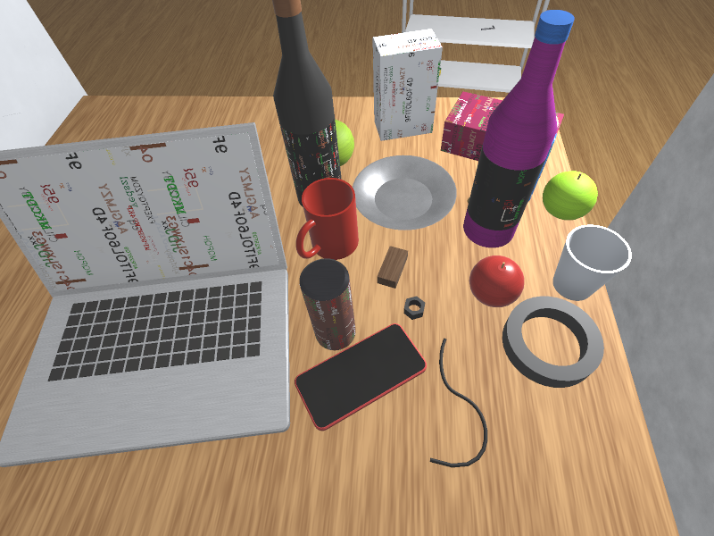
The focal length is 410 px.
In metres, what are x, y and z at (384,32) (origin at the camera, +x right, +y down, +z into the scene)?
(0.151, -1.307, 2.294)

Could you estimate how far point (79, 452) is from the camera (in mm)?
462

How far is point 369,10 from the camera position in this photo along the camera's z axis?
96.57 inches

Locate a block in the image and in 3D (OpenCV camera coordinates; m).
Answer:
(392,267), at (0.049, -0.001, 0.576)

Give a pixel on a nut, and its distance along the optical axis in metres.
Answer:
(415, 302), 0.554 metres

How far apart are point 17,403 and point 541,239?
2.367 feet

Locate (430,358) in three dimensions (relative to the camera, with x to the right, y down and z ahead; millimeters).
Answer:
(92, 113, 516)

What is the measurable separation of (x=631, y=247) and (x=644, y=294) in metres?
0.126

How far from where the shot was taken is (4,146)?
28.41 inches

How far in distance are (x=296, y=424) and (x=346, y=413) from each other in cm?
6.0

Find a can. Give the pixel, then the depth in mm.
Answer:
(328, 303), 426 mm

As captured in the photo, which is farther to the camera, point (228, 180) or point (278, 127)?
point (278, 127)

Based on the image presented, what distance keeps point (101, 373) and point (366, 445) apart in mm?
339

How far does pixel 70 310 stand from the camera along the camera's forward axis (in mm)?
568

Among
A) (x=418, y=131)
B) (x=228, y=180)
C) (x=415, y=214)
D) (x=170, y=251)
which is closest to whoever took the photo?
(x=228, y=180)

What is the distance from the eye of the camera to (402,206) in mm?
657

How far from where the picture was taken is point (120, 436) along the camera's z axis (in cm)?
47.0

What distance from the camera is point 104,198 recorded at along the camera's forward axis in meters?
0.508

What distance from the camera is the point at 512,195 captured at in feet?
1.698

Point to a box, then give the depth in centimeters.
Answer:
(405, 83), 67.1 centimeters

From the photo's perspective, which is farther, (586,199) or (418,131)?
(418,131)
